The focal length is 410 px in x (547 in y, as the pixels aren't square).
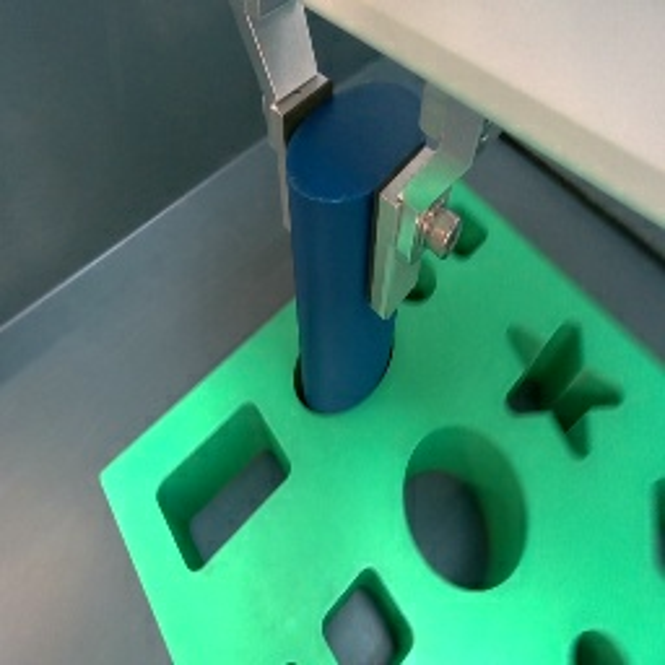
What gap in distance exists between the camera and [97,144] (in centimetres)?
26.1

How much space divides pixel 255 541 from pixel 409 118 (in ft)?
0.438

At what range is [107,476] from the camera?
178 millimetres

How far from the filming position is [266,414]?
0.622 feet

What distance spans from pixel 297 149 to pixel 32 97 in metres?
0.201

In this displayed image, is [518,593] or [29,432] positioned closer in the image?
[518,593]

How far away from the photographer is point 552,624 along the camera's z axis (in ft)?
0.503

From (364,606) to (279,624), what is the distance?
0.061 m

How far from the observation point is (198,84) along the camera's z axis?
28.4 cm

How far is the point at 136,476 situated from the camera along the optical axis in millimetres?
178

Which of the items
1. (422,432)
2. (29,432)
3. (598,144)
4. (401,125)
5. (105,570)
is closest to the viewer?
(598,144)

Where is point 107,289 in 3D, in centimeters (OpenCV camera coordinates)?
(-15.2, -2.2, 28.2)

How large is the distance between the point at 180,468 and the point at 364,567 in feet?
0.288

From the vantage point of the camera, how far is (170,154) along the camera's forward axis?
29.6cm

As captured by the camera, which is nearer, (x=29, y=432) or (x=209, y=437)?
(x=209, y=437)

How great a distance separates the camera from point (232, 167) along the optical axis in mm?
330

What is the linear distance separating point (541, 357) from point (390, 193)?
0.146 m

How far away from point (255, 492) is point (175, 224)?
0.170 m

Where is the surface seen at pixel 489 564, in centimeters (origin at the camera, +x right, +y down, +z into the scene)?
(8.3, 8.8, 20.4)

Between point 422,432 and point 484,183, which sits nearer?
point 422,432

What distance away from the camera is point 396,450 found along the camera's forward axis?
0.182m

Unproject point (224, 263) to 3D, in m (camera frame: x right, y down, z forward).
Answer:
(-0.072, -0.037, 0.290)

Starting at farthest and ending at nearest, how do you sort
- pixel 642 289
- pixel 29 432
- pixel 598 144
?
pixel 642 289
pixel 29 432
pixel 598 144
